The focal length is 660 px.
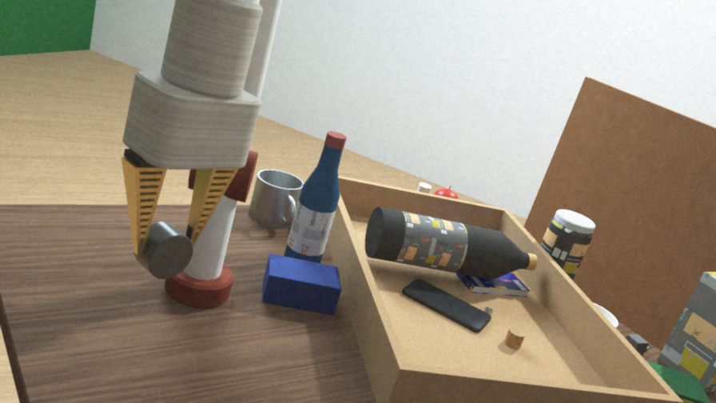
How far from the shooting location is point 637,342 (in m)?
1.105

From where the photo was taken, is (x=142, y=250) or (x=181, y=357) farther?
(x=181, y=357)

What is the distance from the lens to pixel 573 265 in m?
1.247

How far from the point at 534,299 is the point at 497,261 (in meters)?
0.124

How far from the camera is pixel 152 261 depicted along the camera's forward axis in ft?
1.669

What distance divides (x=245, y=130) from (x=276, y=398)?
1.278 ft

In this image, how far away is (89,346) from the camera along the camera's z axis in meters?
0.758

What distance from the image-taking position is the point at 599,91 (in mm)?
1596

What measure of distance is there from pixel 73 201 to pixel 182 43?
91.77 inches

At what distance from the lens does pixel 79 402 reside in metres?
0.677

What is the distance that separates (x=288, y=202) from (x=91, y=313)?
16.90 inches

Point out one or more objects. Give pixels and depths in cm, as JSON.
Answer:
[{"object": "jar", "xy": [568, 240], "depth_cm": 122.8}, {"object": "cylinder", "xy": [515, 337], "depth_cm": 100.9}, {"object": "block", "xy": [638, 343], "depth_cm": 110.4}, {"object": "phone", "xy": [447, 305], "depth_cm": 106.7}]

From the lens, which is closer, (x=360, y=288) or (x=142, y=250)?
(x=142, y=250)

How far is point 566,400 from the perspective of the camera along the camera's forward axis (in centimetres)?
82.6

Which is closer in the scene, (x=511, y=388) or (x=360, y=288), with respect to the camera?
(x=511, y=388)

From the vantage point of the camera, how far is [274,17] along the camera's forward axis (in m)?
0.747

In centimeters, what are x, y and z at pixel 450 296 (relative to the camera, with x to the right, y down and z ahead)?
(15.4, 15.8, 110.1)

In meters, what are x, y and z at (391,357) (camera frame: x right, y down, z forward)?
(0.040, 0.185, 0.790)
